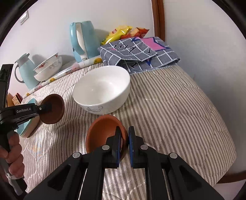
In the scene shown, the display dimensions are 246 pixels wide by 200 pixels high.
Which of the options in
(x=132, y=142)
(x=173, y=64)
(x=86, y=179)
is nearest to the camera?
(x=86, y=179)

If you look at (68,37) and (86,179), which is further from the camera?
(68,37)

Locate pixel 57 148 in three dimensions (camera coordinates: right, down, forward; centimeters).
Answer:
(-15.6, 10.0, 16.1)

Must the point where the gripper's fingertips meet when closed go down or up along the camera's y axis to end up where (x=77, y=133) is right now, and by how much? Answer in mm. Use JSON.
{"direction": "down", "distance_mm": 26}

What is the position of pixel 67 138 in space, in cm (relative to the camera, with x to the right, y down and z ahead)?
(-13.1, 7.5, 17.8)

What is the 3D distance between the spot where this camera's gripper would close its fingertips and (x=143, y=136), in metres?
0.052

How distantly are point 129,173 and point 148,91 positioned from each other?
18.8 cm

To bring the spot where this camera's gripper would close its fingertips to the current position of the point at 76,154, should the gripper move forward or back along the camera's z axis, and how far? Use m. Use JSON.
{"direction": "back", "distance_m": 0.064}

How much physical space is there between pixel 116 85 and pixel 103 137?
12.5 centimetres

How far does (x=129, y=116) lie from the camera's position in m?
0.195

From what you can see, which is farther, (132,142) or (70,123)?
(70,123)

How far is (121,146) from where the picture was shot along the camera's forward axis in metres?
0.098

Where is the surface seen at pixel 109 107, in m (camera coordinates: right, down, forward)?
(-0.026, 0.004, 0.158)

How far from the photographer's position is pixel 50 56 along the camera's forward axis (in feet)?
1.332

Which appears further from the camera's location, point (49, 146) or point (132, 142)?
point (49, 146)

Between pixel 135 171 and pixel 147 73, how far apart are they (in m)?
0.265

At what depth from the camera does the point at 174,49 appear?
1.368 ft

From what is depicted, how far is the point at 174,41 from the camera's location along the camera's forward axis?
387 mm

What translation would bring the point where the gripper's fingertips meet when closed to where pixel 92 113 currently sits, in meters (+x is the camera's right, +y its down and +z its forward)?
(-0.062, -0.021, 0.044)

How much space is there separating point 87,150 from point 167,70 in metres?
0.315

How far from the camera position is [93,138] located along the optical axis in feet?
0.396

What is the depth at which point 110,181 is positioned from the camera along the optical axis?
12.0 cm

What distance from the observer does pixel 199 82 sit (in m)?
0.328

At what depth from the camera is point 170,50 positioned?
0.283 metres

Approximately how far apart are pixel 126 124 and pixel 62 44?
590 millimetres

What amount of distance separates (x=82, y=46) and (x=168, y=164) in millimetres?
454

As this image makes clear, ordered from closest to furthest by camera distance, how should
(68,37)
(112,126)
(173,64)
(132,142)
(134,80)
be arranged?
(132,142)
(112,126)
(134,80)
(173,64)
(68,37)
